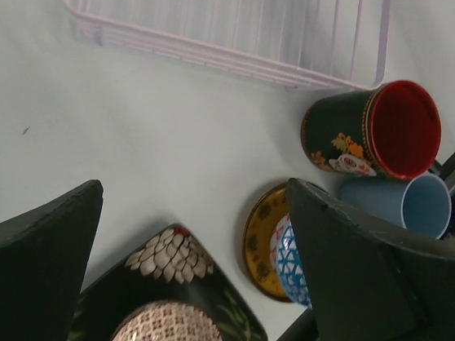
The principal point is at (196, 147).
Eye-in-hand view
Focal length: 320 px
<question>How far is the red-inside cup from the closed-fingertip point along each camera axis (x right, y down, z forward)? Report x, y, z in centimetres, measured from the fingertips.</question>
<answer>(24.1, -3.7, 21.9)</answer>
